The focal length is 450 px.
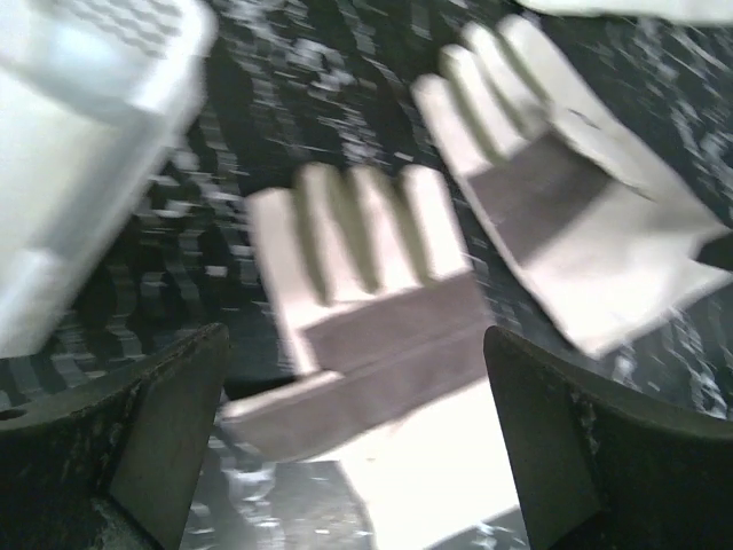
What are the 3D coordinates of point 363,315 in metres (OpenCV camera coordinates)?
(0.004, 0.024, 0.294)

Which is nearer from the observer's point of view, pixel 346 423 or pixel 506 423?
pixel 506 423

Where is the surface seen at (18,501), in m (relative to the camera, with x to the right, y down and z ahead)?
(-0.046, 0.030, 0.060)

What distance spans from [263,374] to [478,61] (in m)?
0.278

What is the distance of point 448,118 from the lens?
13.41 inches

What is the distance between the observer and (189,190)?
0.290 m

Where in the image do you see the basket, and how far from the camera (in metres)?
(80,138), 0.233 metres

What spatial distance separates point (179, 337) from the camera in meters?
0.275

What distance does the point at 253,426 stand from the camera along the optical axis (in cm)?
25.4

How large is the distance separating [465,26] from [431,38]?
0.034 meters

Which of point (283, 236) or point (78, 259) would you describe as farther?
point (283, 236)

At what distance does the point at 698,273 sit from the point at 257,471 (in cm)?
32.1

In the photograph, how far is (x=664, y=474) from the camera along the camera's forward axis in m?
0.062

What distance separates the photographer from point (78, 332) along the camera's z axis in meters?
0.263

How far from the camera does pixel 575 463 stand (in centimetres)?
8.7

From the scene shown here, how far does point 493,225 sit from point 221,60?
0.226m

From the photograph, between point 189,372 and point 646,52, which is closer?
point 189,372

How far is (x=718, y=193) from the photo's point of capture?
391 mm
